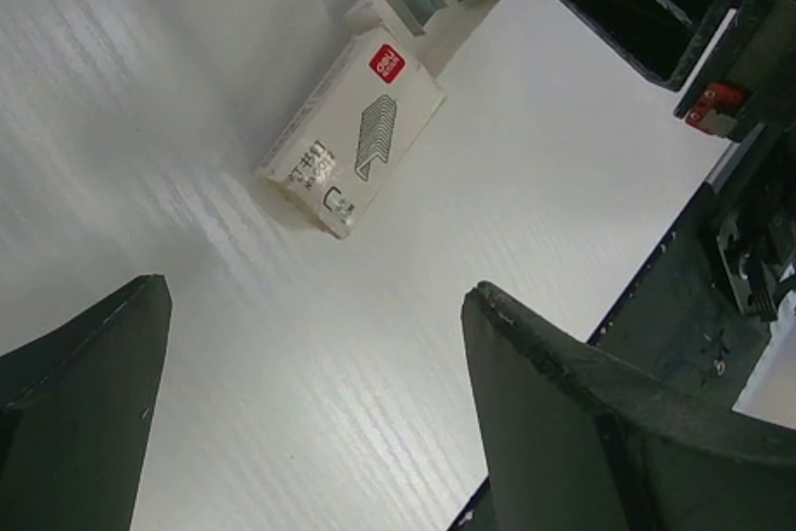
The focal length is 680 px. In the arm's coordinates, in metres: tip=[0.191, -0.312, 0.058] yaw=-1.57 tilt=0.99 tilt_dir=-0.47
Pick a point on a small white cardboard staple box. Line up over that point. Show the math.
Small white cardboard staple box: at (331, 159)
Where the gripper would land: (222, 277)
Gap right in the image ~ 0.024 m
Gap up in the image ~ 0.032 m
Image right, in the arm's axes = (cos(yaw), sin(yaw)) = (cos(-1.57), sin(-1.57)) = (0.001, -1.000)
Image up, in the arm's axes = (-sin(yaw), cos(yaw)) = (1.000, 0.001)
Move = gap right * image right + gap up * image up = 0.024 * (0.001, -1.000) + 0.032 * (1.000, 0.001) = (0.032, -0.024) m
New position = tip + move = (0.191, -0.312) + (0.032, -0.024) = (0.223, -0.336) m
Length of the move = sqrt(0.032**2 + (-0.024)**2) = 0.040 m
Lined up before moving (within 0.02 m)? 0.040 >= 0.02, so no
